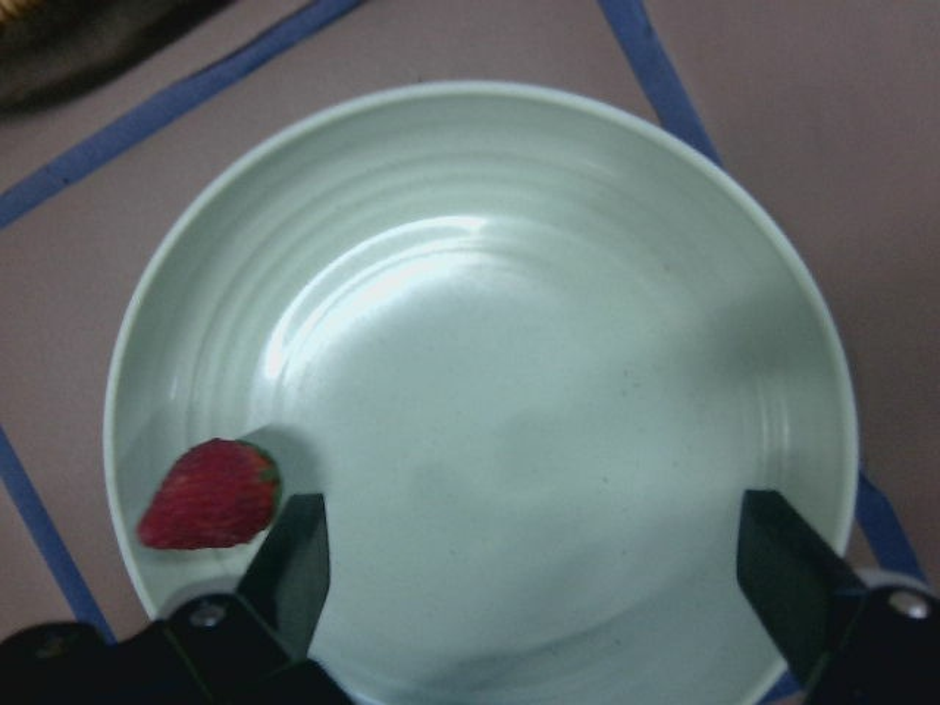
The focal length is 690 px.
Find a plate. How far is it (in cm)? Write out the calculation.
Position in the image: (485, 221)
Opposite edges: (106, 393), (852, 393)
Size in pixels = 852 - 106 = 746 px
Actual size ~ 19.3 cm
Distance from the camera = focal length * actual size / size in pixels = 690 * 19.3 / 746 = 17.9 cm
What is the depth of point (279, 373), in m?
0.20
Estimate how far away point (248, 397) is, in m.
0.20
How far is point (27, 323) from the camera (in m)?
0.22
